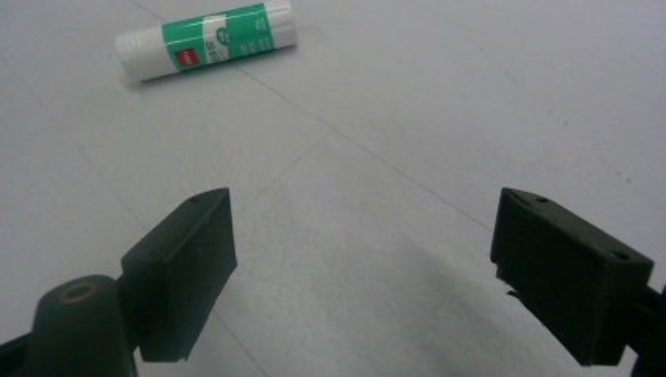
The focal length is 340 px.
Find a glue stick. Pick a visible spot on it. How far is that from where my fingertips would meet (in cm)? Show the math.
Where the fingertips would meet: pixel (359, 208), depth ≈ 11.2 cm
Glue stick: pixel (170, 49), depth ≈ 18.3 cm
Forward = object depth - fingertip depth = 18.3 - 11.2 = 7.1 cm
Right of the fingertips ≈ -9.6 cm
Down from the fingertips ≈ -8.1 cm
Distance = √(forward² + right² + down²) = √(7.1² + (-9.6)² + (-8.1)²) = 14.4 cm
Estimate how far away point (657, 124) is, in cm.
15.7
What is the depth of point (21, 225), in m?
0.152
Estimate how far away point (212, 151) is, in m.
0.166
